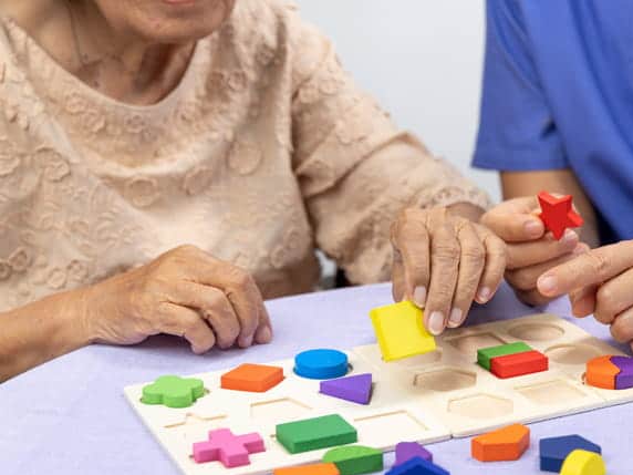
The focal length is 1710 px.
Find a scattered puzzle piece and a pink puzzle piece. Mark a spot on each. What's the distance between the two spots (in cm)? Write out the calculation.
Scattered puzzle piece: pixel (314, 433), depth ≈ 124.4 cm
Pink puzzle piece: pixel (227, 447), depth ≈ 122.4 cm
Difference across the image ≈ 6.2 cm
Depth difference = 124.4 - 122.4 = 2.0 cm
Distance = sqrt(difference across the image^2 + depth difference^2) = sqrt(6.2^2 + 2.0^2) = 6.5 cm
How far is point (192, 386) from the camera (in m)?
1.344
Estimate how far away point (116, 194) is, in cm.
175.3
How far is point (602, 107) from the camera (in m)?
1.753
